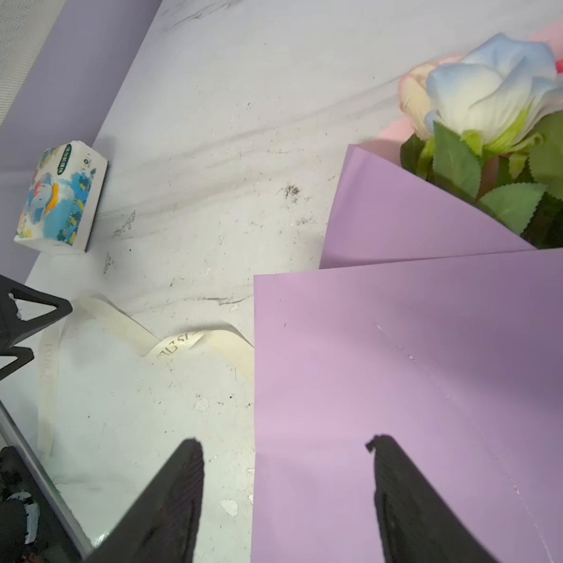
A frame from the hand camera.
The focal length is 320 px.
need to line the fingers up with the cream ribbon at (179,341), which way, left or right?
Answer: left
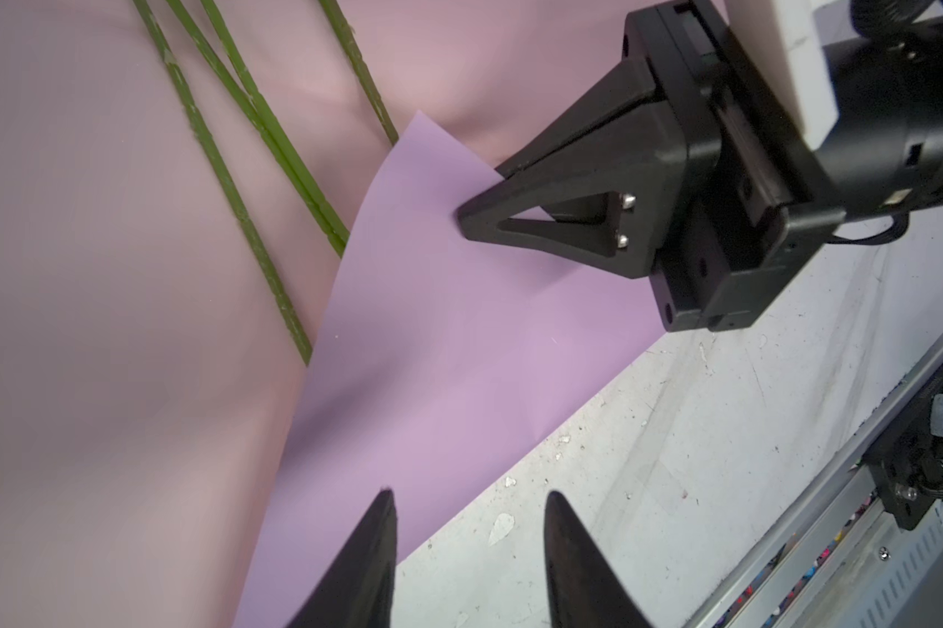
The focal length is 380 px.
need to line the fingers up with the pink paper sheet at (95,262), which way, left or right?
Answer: left
